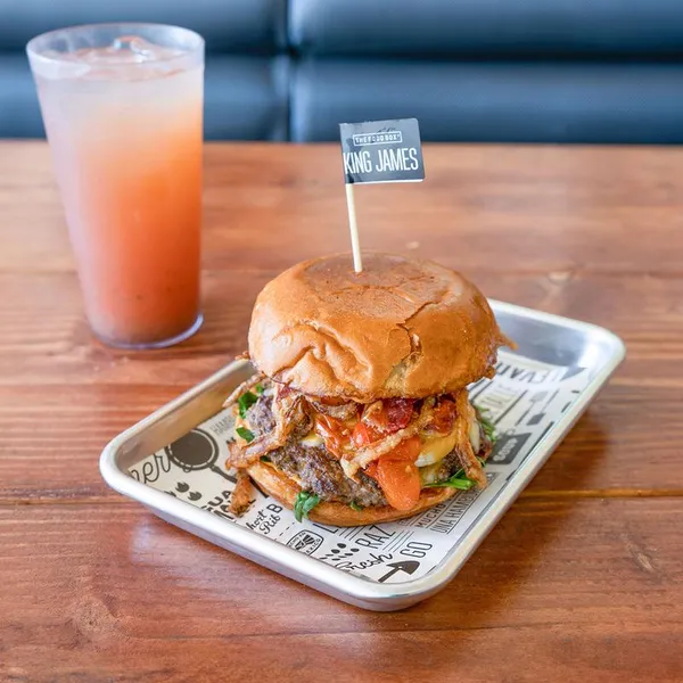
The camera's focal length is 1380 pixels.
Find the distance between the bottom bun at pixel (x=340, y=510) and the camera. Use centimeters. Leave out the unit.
58.2
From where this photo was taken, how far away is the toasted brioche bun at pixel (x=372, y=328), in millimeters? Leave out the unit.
569
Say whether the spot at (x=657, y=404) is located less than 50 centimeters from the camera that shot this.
no
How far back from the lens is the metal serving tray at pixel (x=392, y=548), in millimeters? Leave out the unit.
570
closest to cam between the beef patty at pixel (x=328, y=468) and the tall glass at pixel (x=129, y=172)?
beef patty
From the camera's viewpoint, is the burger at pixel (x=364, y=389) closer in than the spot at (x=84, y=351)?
yes
